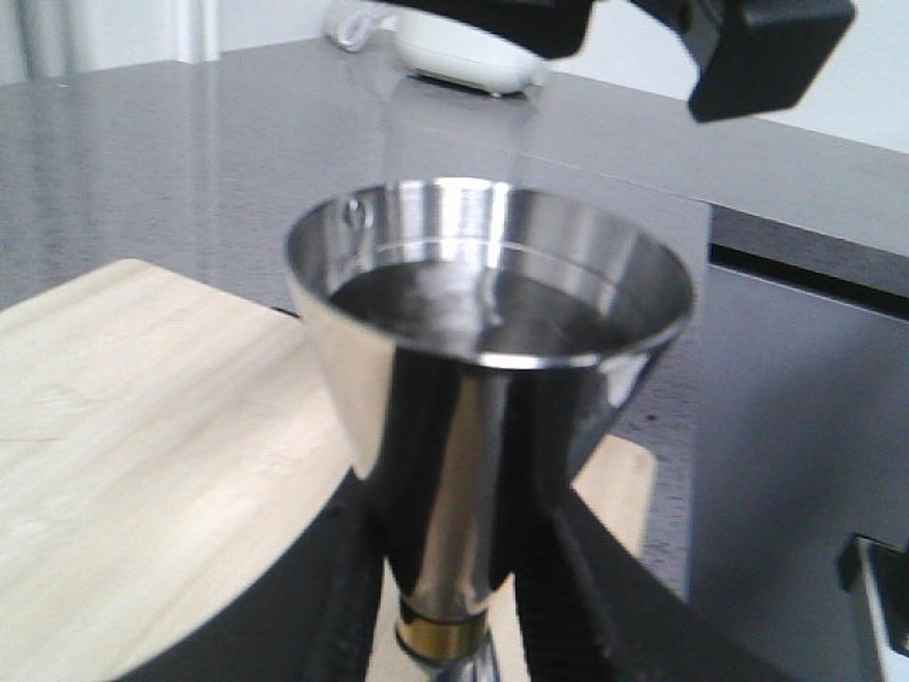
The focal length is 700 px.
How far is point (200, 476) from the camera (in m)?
0.244
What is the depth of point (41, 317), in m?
0.307
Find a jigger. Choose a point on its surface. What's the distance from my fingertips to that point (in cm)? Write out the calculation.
Where the fingertips would meet: at (453, 511), depth ~ 11.6 cm
Jigger: at (487, 318), depth ~ 9.8 cm
Ahead = object depth - fingertip depth = 9.8 - 11.6 = -1.8 cm
Right of the fingertips ~ 0.5 cm
Down from the fingertips ~ -3.2 cm
Total distance = sqrt(ahead**2 + right**2 + down**2) = sqrt((-1.8)**2 + 0.5**2 + (-3.2)**2) = 3.7 cm
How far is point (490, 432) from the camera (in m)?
0.067
